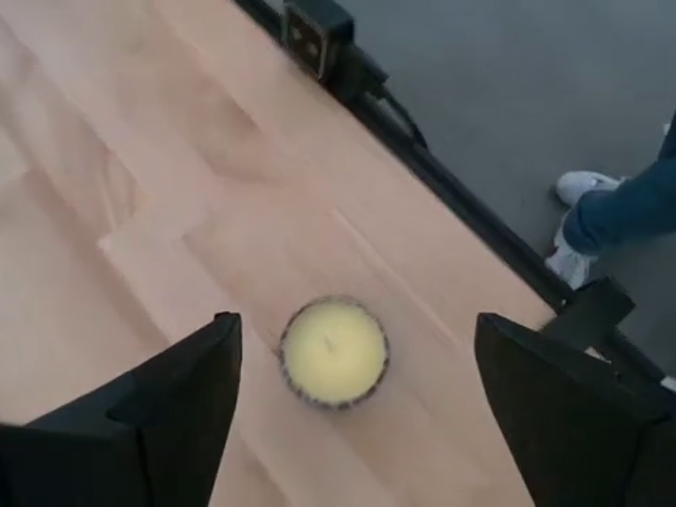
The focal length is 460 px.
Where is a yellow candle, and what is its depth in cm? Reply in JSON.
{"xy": [335, 340], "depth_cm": 25.2}
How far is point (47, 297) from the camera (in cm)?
29.6
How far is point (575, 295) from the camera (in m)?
0.297
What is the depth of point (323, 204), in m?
0.316
